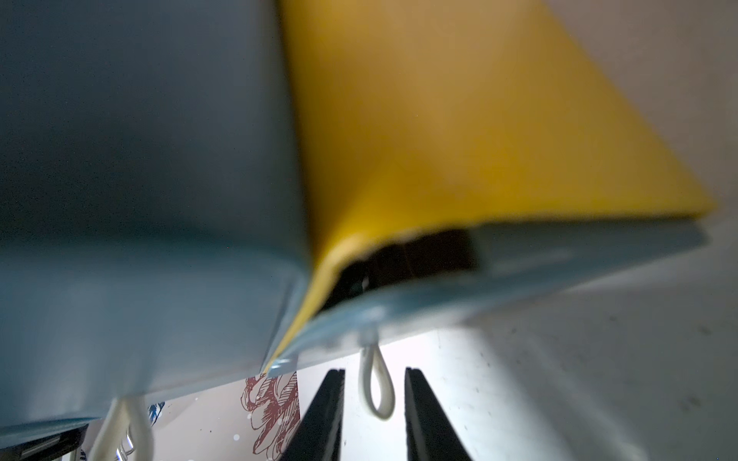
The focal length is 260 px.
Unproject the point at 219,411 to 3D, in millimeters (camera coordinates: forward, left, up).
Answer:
(537, 311, -353)

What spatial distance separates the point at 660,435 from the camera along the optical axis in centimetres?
5.8

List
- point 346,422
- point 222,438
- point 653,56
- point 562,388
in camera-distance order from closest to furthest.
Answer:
point 653,56 → point 562,388 → point 346,422 → point 222,438

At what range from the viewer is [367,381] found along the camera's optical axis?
0.100 m

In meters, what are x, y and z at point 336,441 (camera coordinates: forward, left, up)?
(0.081, 0.010, -0.062)

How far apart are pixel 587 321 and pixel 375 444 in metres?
0.181

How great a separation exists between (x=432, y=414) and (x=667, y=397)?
5.2cm

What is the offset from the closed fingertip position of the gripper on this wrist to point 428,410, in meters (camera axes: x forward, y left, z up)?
(-0.025, -0.016, 0.005)

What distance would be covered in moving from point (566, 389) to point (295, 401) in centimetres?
64.5

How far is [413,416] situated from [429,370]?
0.061 meters

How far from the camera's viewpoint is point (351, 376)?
228 millimetres

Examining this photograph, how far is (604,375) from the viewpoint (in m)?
0.067

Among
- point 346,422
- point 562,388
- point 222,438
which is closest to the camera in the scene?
point 562,388

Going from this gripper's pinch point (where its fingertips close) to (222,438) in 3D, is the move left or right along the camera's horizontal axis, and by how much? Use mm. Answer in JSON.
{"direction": "left", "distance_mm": 298}

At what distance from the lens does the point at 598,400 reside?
0.225 ft

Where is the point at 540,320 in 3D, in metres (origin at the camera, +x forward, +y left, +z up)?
(0.080, -0.053, -0.027)

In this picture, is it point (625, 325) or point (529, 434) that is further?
point (529, 434)

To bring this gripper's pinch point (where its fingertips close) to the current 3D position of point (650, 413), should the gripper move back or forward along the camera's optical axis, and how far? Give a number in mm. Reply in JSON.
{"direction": "back", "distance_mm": 35}

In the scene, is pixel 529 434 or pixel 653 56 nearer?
pixel 653 56

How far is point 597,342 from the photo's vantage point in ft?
0.222

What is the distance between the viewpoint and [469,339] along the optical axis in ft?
0.347

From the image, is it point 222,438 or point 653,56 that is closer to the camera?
point 653,56

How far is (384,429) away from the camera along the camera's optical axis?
17.7 centimetres

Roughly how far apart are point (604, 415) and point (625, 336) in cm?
2.2

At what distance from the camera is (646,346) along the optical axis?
60 millimetres

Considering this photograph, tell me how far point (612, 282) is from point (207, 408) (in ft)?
2.278

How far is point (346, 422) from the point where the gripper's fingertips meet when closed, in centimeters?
19.3
